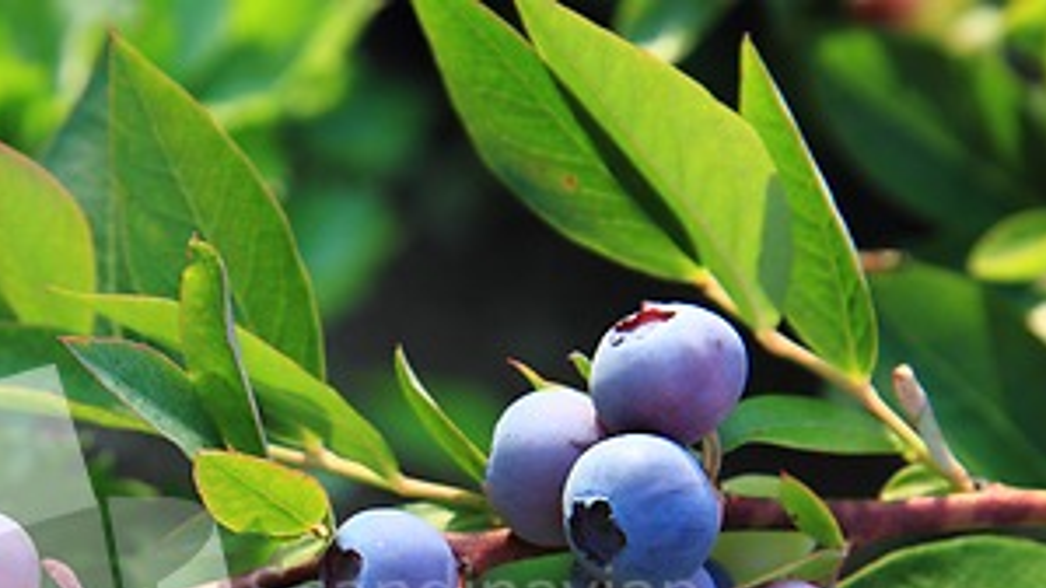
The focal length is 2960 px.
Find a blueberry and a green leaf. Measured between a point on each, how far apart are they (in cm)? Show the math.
Blueberry: at (669, 372), depth: about 26.2 cm
Green leaf: at (204, 204), depth: about 29.4 cm
Offset in the image plane: about 4.6 cm
Depth offset = 29.4 - 26.2 = 3.2 cm
Distance = sqrt(offset in the image plane^2 + depth offset^2) = sqrt(4.6^2 + 3.2^2) = 5.6 cm
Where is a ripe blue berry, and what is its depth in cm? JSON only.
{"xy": [536, 460], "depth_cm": 26.7}
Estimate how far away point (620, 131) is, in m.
0.29
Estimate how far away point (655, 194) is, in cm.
30.2
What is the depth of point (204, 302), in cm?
26.7
